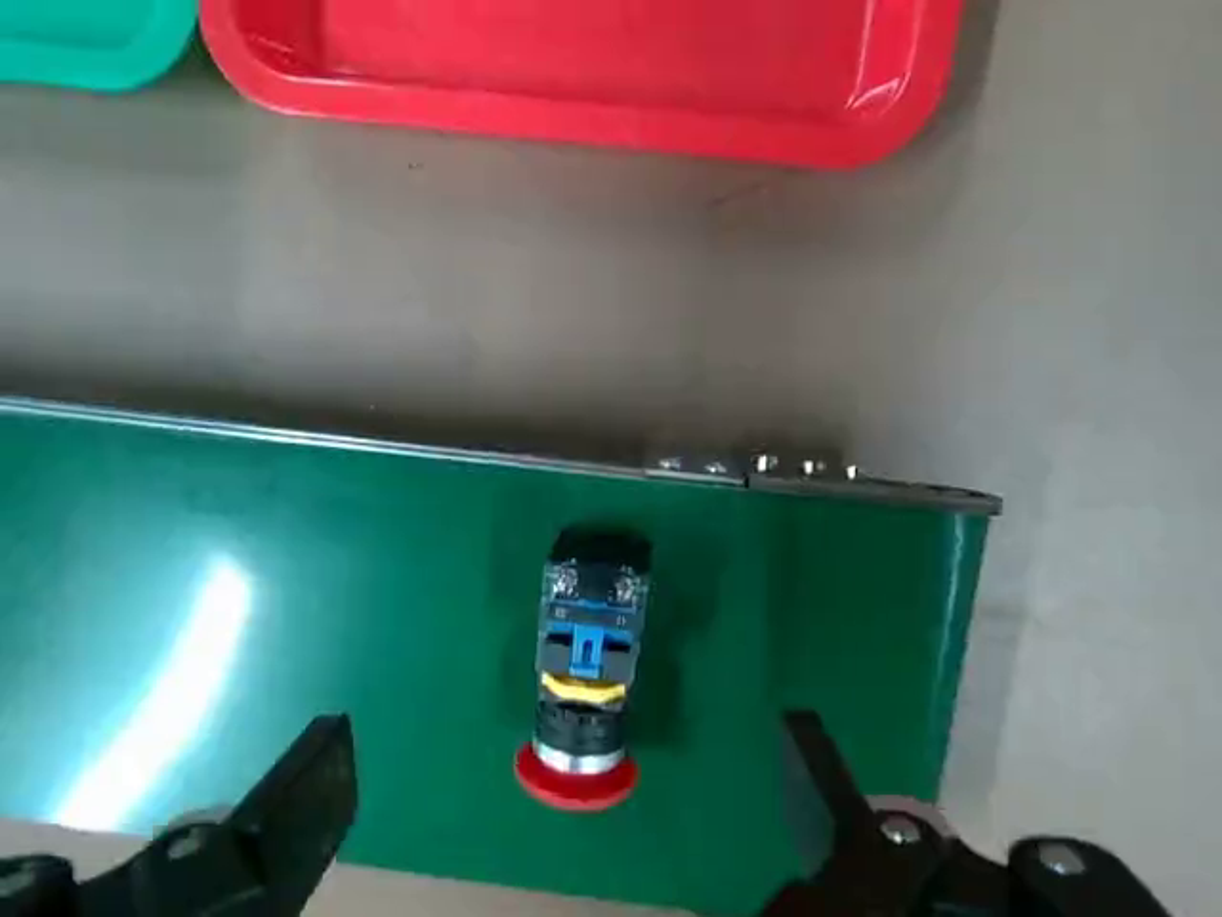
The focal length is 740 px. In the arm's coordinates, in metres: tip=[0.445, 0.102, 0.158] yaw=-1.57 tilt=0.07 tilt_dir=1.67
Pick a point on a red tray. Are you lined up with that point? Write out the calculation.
Red tray: at (774, 81)
Going straight down, the gripper lands at: (596, 632)
Offset right in the picture ~ 0.060 m
Offset up in the picture ~ 0.181 m
Picture right, in the arm's axes = (cos(yaw), sin(yaw)) = (cos(-1.57), sin(-1.57)) = (0.001, -1.000)
Picture up, in the arm's axes = (-sin(yaw), cos(yaw)) = (1.000, 0.001)
Move = offset right * picture right + offset up * picture up = 0.060 * (0.001, -1.000) + 0.181 * (1.000, 0.001) = (0.181, -0.060) m
Target = tip + move = (0.445, 0.102) + (0.181, -0.060) = (0.626, 0.042) m
Distance to move = sqrt(0.181**2 + (-0.060)**2) = 0.191 m
Lined up (within 0.02 m)? 0.191 >= 0.02, so no
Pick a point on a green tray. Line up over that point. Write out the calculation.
Green tray: at (214, 583)
Going straight down, the gripper lands at: (596, 632)
Offset right in the picture ~ -0.133 m
Offset up in the picture ~ 0.002 m
Picture right, in the arm's axes = (cos(yaw), sin(yaw)) = (cos(-1.57), sin(-1.57)) = (0.001, -1.000)
Picture up, in the arm's axes = (-sin(yaw), cos(yaw)) = (1.000, 0.001)
Move = offset right * picture right + offset up * picture up = -0.133 * (0.001, -1.000) + 0.002 * (1.000, 0.001) = (0.002, 0.133) m
Target = tip + move = (0.445, 0.102) + (0.002, 0.133) = (0.447, 0.235) m
Distance to move = sqrt(0.002**2 + 0.133**2) = 0.133 m
Already lined up (within 0.02 m)? 0.133 >= 0.02, so no
